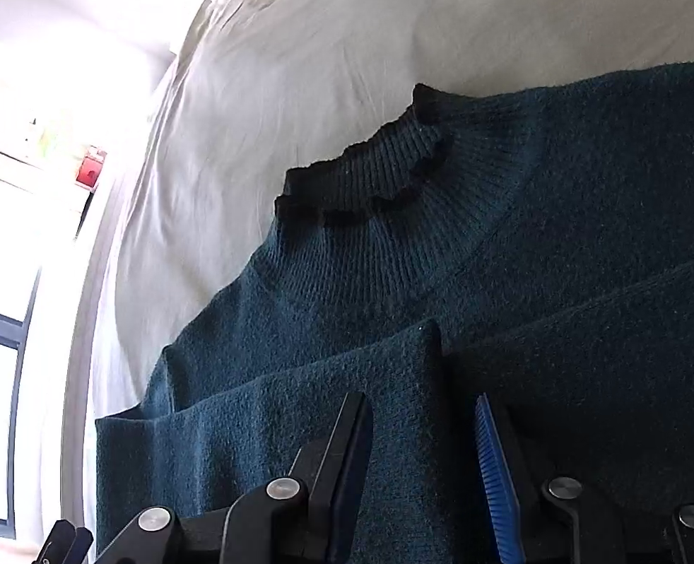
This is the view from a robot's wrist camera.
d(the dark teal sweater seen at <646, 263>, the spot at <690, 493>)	74 mm
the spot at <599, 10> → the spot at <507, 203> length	117 mm
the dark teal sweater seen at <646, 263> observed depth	113 mm
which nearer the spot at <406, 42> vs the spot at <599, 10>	the spot at <599, 10>
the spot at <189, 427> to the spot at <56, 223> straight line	2287 mm
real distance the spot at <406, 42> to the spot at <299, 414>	237 mm
